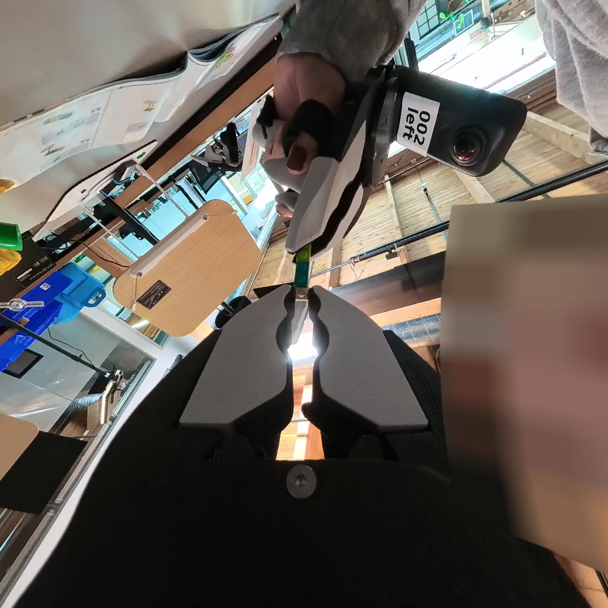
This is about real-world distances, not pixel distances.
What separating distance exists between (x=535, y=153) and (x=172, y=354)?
6599 millimetres

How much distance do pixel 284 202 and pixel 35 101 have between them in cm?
17.2

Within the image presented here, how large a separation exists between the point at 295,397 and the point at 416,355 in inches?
139.74

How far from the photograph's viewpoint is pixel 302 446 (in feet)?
8.184

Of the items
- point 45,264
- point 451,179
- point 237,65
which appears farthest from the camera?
point 451,179

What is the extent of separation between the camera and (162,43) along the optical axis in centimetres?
21.4

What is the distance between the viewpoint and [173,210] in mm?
4556

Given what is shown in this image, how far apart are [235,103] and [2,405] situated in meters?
3.945

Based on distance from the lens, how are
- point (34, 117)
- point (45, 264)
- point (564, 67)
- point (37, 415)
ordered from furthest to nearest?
point (37, 415), point (45, 264), point (564, 67), point (34, 117)

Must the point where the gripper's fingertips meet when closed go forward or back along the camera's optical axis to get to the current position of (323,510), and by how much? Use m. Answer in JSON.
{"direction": "back", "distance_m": 0.099}

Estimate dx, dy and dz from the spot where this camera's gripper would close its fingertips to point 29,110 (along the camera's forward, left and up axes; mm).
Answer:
(27, 183, 121)

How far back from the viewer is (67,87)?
0.176 meters

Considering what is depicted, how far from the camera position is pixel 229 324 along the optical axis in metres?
0.098

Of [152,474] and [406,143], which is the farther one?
[406,143]

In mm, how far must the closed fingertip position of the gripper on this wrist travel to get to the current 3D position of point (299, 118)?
103

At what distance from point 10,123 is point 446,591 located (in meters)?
0.297

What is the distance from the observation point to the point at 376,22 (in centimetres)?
17.4

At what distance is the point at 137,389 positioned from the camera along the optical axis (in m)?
3.681

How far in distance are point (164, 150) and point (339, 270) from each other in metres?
4.300

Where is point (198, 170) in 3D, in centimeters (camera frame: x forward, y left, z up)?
(242.2, 100.0, 126.7)

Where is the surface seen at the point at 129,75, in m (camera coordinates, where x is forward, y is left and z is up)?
(0.221, 0.151, 0.198)

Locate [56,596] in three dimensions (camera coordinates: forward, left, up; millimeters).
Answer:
(38, 37, -44)

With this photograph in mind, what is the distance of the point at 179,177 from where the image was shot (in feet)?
7.144

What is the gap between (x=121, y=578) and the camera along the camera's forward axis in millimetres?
39

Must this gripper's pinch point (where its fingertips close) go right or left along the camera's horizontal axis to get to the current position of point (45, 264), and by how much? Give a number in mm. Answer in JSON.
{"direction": "left", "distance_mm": 561}

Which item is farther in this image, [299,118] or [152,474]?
[299,118]

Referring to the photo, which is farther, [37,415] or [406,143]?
[37,415]
